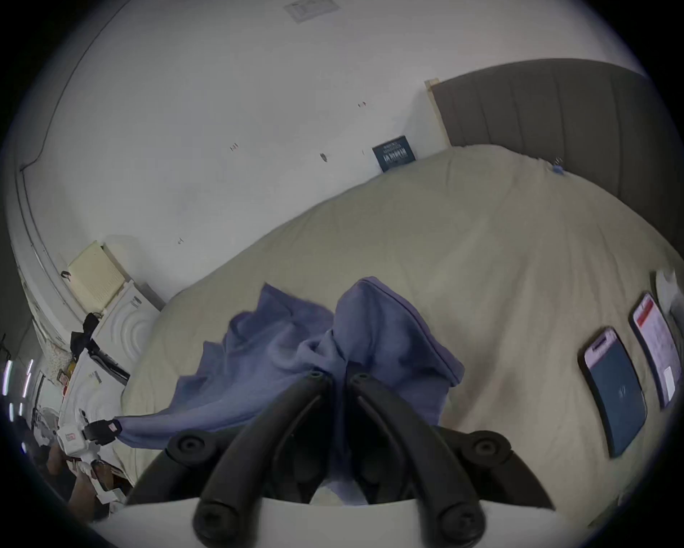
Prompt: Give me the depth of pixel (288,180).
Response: ~89.6 centimetres

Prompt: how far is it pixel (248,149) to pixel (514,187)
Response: ~101.4 centimetres

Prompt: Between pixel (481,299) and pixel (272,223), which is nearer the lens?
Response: pixel (481,299)

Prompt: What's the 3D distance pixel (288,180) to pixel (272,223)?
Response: ~24.3 centimetres

